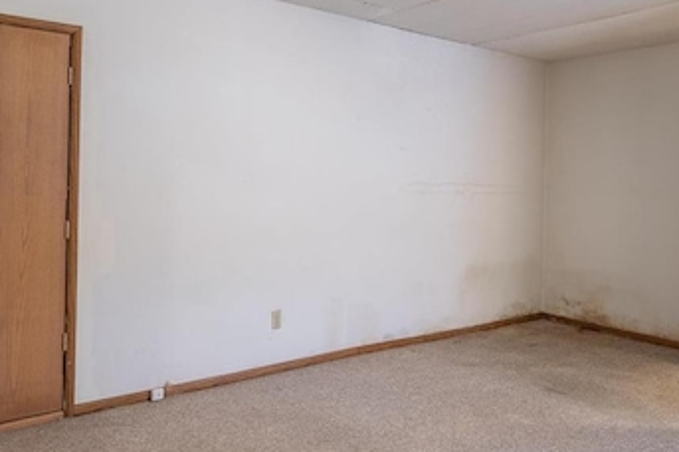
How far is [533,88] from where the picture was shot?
224 inches

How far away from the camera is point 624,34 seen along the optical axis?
15.3ft

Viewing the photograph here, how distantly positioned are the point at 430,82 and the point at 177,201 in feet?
8.21

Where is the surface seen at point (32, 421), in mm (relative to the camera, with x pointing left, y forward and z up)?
(1581, 2796, -997)

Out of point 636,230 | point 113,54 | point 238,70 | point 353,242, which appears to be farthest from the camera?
point 636,230

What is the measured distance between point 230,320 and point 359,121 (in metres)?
1.74

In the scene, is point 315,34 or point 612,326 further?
point 612,326

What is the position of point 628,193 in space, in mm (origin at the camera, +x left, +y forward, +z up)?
(-2461, 5345, 324)

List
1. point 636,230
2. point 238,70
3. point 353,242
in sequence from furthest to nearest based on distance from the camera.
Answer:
1. point 636,230
2. point 353,242
3. point 238,70

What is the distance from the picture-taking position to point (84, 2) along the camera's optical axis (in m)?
2.77

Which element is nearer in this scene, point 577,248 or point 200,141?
point 200,141

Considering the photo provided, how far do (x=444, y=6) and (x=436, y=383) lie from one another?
2.50 metres

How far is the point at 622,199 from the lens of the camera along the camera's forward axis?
5.39 m

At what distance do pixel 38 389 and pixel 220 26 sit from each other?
91.1 inches

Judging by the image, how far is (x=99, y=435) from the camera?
276cm

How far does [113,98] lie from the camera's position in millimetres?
2930

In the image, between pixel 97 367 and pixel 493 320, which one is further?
pixel 493 320

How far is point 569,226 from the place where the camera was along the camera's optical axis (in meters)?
5.76

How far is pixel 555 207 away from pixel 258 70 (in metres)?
3.54

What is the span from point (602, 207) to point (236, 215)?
3584mm

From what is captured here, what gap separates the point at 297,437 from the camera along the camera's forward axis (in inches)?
115

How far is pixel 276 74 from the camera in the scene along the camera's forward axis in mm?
3675

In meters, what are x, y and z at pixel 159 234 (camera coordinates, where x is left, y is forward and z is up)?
(1.07, 3.19, -0.05)
